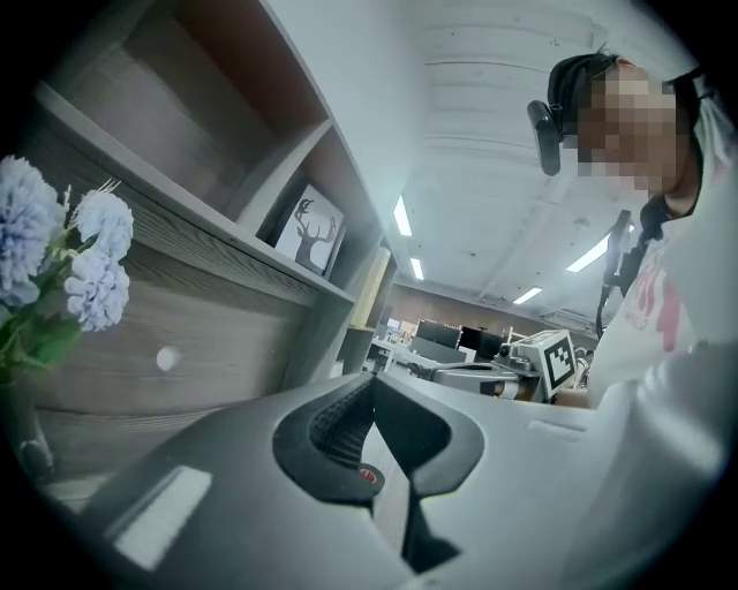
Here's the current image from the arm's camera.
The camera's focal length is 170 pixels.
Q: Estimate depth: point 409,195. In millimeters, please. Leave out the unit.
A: 2317
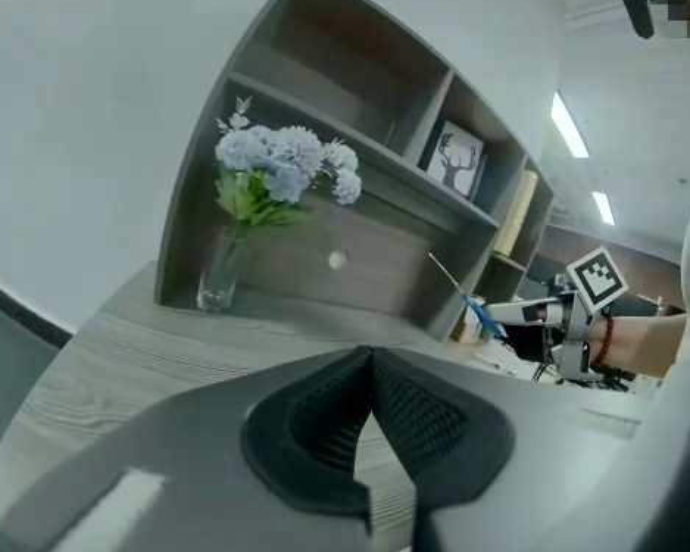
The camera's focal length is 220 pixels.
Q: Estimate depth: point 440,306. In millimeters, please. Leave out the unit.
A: 581
